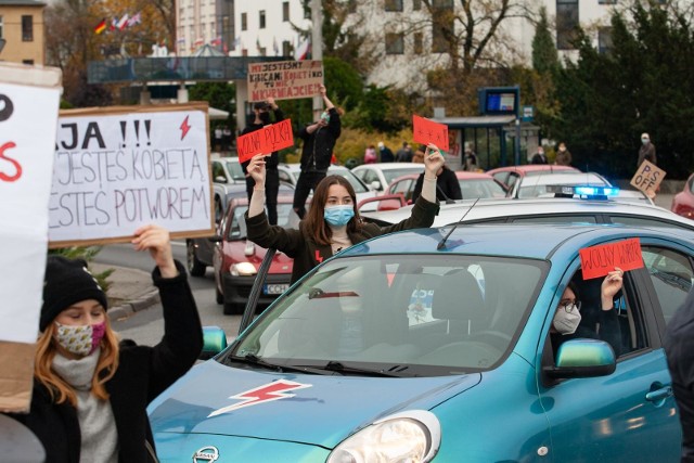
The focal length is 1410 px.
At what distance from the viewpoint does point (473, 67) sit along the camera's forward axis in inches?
2482

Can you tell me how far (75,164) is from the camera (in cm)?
402

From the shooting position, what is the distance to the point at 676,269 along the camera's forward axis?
267 inches

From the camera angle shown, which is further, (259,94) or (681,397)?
(259,94)

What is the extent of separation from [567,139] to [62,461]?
49215 millimetres

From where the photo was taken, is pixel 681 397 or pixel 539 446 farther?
pixel 539 446

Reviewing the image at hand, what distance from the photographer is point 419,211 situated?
26.3ft

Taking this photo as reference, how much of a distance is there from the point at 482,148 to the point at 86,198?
39.7 metres

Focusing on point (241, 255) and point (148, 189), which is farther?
point (241, 255)

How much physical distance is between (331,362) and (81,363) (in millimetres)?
2108

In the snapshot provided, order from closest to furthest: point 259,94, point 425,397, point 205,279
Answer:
1. point 425,397
2. point 259,94
3. point 205,279

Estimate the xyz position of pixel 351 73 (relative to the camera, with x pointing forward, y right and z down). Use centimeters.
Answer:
(7488, 26, -843)

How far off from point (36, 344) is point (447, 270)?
2.80 meters

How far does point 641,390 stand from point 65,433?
293cm

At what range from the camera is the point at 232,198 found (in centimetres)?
2033

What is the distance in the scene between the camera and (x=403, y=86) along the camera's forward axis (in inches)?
2901

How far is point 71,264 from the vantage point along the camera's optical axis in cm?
405

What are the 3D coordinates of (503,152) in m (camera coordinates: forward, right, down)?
(42.44, 4.73, -2.39)

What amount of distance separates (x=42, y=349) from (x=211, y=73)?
73532mm

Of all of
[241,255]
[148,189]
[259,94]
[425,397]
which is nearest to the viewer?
[148,189]

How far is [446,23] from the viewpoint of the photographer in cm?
6047

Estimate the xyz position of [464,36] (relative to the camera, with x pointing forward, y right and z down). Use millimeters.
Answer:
(64562, 5400, -8959)

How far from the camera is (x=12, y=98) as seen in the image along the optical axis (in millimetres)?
3574
